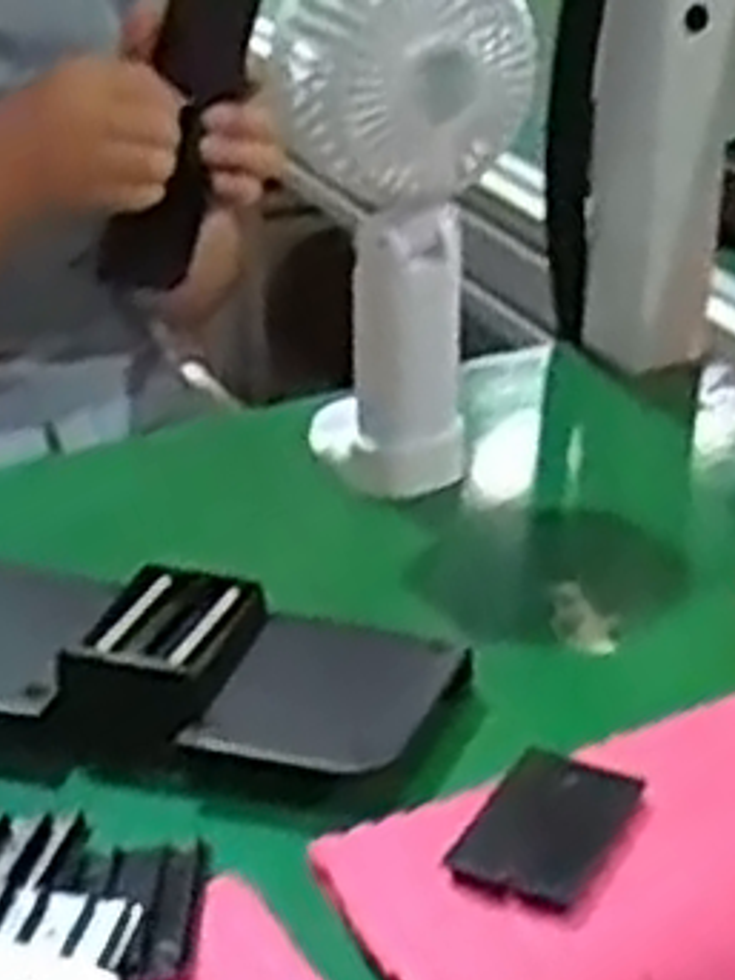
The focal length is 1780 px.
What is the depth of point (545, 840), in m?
0.467
